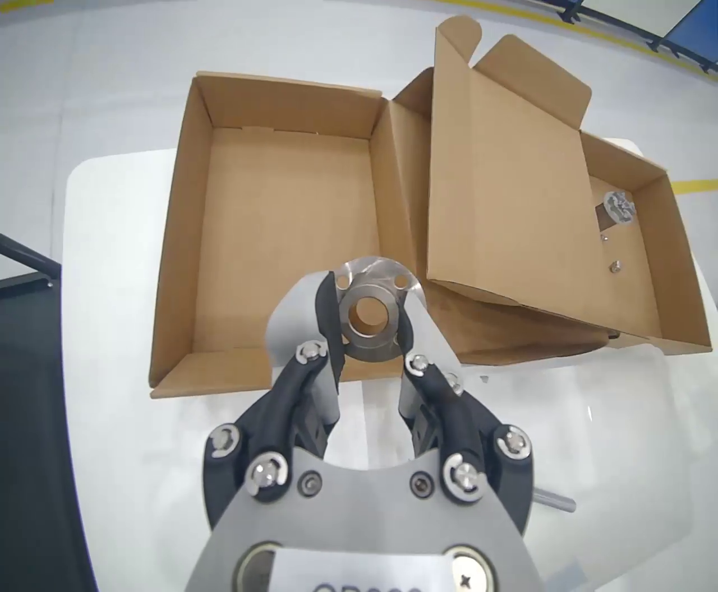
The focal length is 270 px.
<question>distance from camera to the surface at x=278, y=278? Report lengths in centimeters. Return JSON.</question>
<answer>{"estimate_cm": 30.8}</answer>
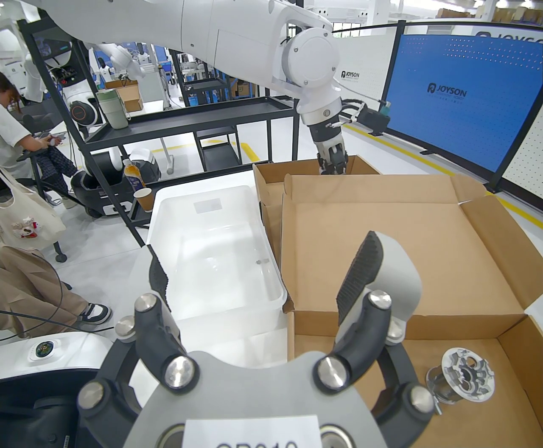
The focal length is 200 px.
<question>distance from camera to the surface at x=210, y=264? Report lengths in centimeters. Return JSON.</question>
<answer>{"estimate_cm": 40.5}</answer>
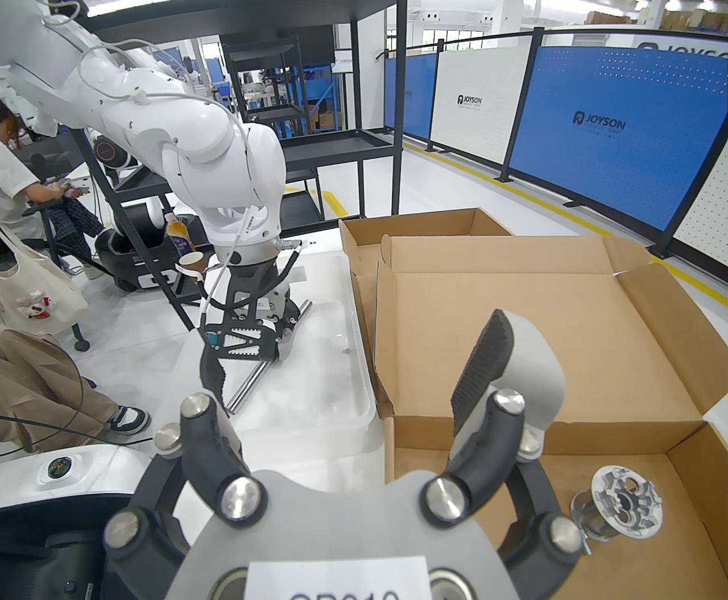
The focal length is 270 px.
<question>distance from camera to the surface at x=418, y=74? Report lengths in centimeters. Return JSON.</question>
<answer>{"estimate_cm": 254.3}</answer>
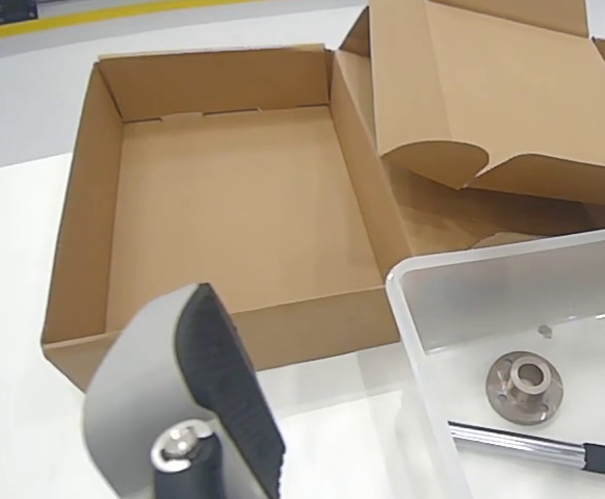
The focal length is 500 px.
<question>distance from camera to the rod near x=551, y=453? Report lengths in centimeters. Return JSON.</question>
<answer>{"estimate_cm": 29.0}</answer>
